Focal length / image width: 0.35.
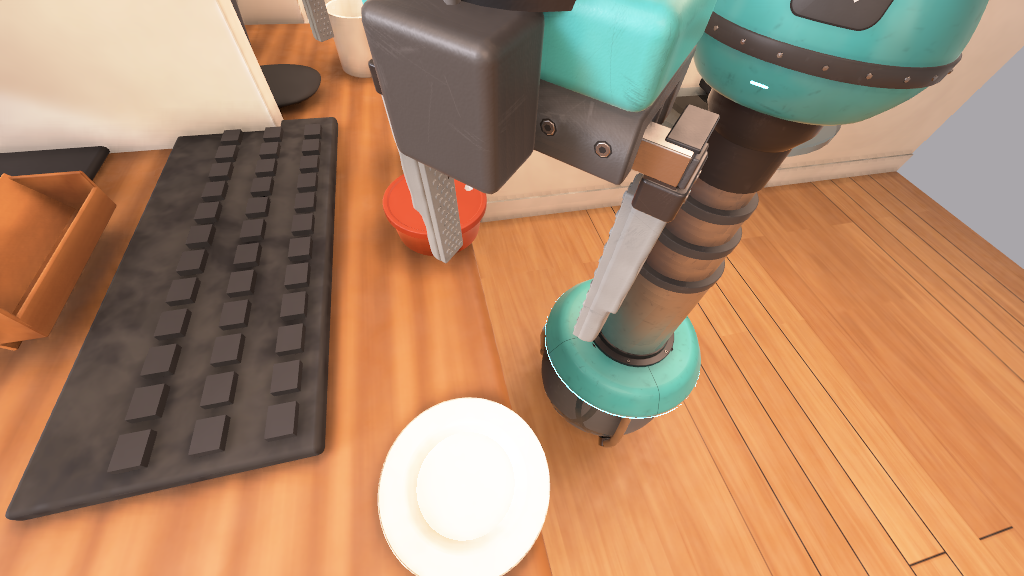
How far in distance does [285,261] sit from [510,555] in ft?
1.224

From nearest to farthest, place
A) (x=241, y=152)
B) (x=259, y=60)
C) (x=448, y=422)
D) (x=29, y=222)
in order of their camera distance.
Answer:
(x=448, y=422), (x=29, y=222), (x=241, y=152), (x=259, y=60)

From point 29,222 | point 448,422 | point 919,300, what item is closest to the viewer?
point 448,422

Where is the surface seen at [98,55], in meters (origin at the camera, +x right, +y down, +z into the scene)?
(-0.500, -0.281, 0.459)

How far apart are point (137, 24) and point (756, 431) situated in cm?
154.6

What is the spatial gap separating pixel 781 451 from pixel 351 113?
1.388m

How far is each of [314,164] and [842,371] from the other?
163.4 centimetres

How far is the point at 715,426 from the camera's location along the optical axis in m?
1.137

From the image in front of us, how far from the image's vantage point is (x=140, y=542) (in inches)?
11.30

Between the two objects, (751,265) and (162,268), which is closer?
(162,268)

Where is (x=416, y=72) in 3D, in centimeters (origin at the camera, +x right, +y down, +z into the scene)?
(-1.9, -4.3, 7.7)

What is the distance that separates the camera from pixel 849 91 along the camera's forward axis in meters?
0.337

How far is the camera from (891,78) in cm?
32.1

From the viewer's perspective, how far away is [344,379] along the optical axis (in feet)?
1.219

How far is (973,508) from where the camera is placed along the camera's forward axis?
3.432 feet

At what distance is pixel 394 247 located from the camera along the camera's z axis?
47.6 centimetres

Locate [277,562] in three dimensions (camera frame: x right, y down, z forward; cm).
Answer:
(-17.6, 20.6, 28.5)

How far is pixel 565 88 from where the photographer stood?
87 mm

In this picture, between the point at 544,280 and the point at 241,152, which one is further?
the point at 544,280

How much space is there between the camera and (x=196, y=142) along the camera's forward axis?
546mm

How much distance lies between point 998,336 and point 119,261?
8.046 feet

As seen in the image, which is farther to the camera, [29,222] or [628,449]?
[628,449]

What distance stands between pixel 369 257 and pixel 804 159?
2089 mm
